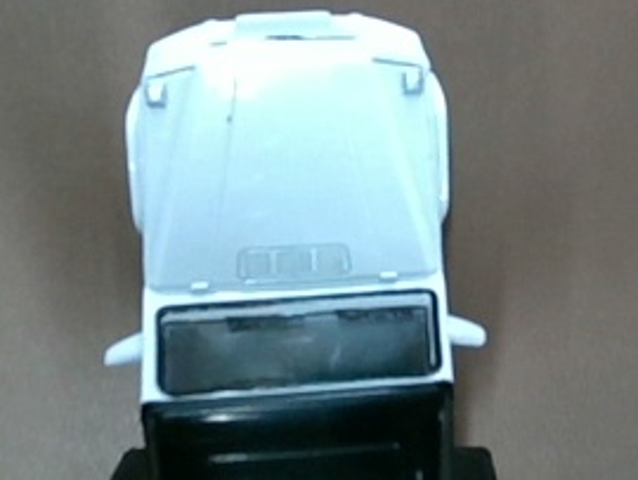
what is distance of point x=88, y=46 to the camera
Measure in meters. A rough figure will do. Tell me briefly.
Maybe 0.16 meters.
What depth does the camera see the jeep near x=294, y=280 at in meters? A rough figure will do. Answer in a sentence.
The jeep near x=294, y=280 sits about 0.14 meters away.
How much depth separates point x=173, y=417 from point x=485, y=370 in meters? A rough figure will do. Answer in a sentence.
It's 0.05 meters farther away.
Is point x=154, y=261 less than 0.2 meters away from where the picture was taken? Reply YES or NO.
YES
Tell me the distance between the camera and point x=204, y=429. Measure in meters. A rough figure will do. Tell me briefly.
Roughly 0.13 meters from the viewpoint.
How far does the camera sit from point x=317, y=440 in meters? A rough figure will do. Tell me briefly.
Approximately 0.13 meters.
